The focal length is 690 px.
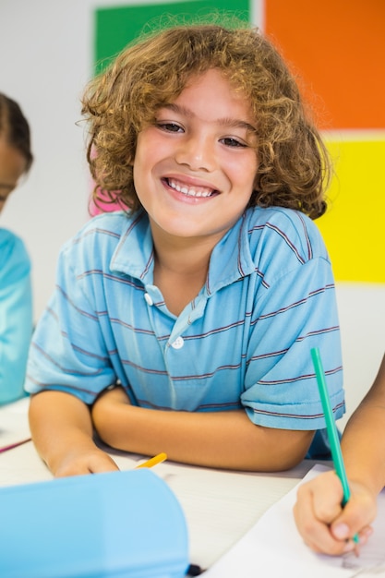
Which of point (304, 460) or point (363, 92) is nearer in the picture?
point (304, 460)

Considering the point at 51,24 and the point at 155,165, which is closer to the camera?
the point at 155,165

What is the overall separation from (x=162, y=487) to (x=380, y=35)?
3.72ft

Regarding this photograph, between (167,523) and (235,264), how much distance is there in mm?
434

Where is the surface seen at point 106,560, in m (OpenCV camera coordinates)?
(-0.05, 0.15, 0.38)

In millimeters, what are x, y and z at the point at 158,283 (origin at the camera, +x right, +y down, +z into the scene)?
(-44, -6, 878)

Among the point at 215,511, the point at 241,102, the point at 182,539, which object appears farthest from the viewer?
the point at 241,102

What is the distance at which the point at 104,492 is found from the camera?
1.43ft

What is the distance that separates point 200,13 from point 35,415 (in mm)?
971

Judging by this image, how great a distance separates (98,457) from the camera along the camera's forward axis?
2.17 ft

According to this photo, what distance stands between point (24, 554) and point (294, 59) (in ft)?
3.97

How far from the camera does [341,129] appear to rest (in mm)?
1378

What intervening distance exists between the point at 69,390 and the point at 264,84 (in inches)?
17.4

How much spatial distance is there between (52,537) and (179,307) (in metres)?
0.48

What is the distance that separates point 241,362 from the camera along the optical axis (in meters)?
0.82

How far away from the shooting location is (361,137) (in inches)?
53.8

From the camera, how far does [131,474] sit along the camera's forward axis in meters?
0.46

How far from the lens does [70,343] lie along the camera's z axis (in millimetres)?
871

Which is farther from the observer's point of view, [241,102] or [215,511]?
[241,102]

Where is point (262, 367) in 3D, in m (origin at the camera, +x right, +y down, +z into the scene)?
(0.08, 0.09, 0.78)

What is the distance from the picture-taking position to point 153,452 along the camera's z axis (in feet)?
2.46

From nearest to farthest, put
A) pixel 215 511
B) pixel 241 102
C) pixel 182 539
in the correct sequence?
pixel 182 539, pixel 215 511, pixel 241 102

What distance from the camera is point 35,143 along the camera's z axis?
1636 millimetres
